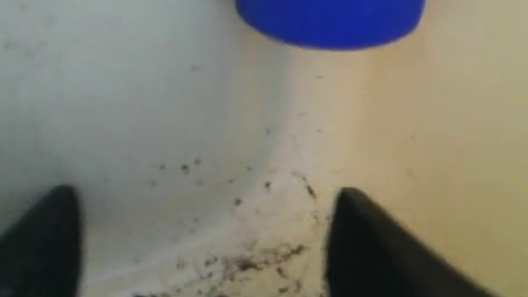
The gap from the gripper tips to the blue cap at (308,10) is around 5.6 cm.
